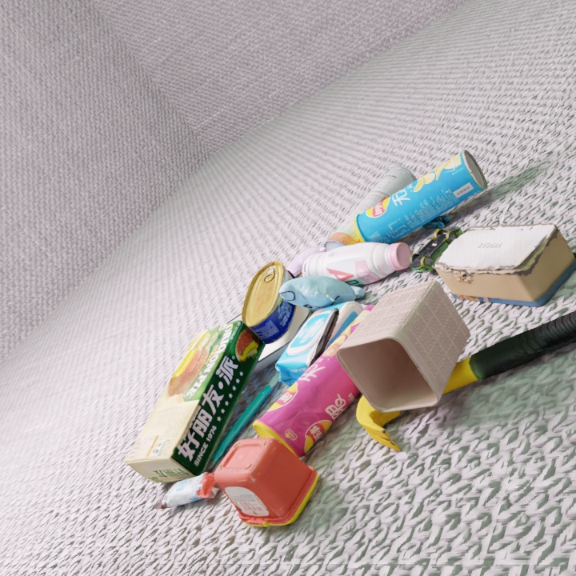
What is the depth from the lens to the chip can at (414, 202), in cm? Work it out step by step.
Edges: (359, 238), (479, 166)
Physical size parallel to the image plane ≈ 22.2 cm
Size in pixels = √((479 − 359)² + (238 − 166)²) = 140 px
Focal length ≈ 730 px
Depth = focal length × physical size / size in pixels = 730 × 22.2 / 140 = 115.8 cm
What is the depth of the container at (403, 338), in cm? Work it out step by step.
Edges: (358, 389), (461, 317)
Physical size parallel to the image plane ≈ 13.2 cm
Size in pixels = √((461 − 358)² + (389 − 317)²) = 126 px
Depth = focal length × physical size / size in pixels = 730 × 13.2 / 126 = 76.5 cm
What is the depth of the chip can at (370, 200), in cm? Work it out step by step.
Edges: (406, 169), (329, 250)
Physical size parallel to the image plane ≈ 19.8 cm
Size in pixels = √((406 − 329)² + (250 − 169)²) = 112 px
Depth = focal length × physical size / size in pixels = 730 × 19.8 / 112 = 129.1 cm
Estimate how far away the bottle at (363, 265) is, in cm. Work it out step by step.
Edges: (302, 263), (410, 263)
Physical size parallel to the image plane ≈ 17.1 cm
Size in pixels = 410 − 302 = 108 px
Depth = focal length × physical size / size in pixels = 730 × 17.1 / 108 = 115.6 cm
